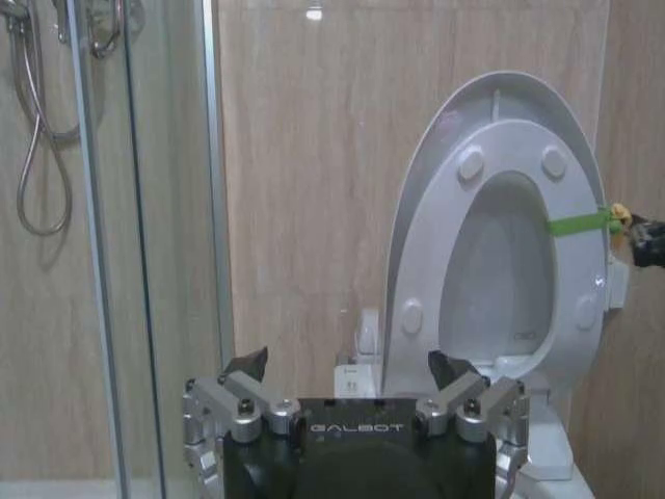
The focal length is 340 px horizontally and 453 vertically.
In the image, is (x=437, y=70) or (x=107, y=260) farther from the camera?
(x=437, y=70)

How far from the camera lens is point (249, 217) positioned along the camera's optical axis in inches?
39.38

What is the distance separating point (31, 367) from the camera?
1.022 meters

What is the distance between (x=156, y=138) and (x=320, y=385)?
68.4cm

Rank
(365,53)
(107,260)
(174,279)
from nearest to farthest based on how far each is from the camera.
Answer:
(107,260) → (174,279) → (365,53)

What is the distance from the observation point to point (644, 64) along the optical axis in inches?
32.44

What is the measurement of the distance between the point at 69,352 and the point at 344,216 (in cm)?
89.4

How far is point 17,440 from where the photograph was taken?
104.3 centimetres

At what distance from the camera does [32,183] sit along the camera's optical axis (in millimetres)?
958

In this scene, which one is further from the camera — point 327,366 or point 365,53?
point 327,366

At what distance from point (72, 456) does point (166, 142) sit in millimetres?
870

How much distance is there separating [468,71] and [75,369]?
4.398 ft

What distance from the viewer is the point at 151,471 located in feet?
2.064

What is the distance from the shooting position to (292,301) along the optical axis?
1030 millimetres

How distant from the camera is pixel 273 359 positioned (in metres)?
1.039

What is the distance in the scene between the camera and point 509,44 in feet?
3.058

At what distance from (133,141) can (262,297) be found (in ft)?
1.650

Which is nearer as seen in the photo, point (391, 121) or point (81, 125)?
point (81, 125)

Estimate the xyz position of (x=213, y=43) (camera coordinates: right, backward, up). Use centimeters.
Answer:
(-32.1, -89.0, 41.3)

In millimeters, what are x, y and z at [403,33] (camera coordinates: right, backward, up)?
(188, -921, 446)

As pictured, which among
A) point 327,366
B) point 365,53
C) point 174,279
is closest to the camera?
point 174,279

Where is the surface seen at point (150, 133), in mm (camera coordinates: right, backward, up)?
(-364, -663, 174)

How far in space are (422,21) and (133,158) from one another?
0.758m
